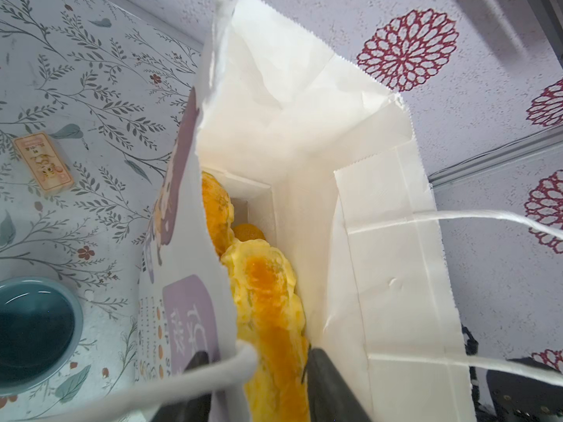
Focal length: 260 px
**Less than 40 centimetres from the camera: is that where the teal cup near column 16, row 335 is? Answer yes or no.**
yes

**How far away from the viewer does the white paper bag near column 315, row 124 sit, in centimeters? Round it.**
roughly 18 centimetres

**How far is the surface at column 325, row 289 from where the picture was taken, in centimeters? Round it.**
roughly 20 centimetres

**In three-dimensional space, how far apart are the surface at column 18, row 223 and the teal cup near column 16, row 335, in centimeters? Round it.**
roughly 10 centimetres

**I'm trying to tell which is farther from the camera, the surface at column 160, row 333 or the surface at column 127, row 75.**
the surface at column 127, row 75

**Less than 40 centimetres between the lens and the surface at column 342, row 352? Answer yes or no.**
yes

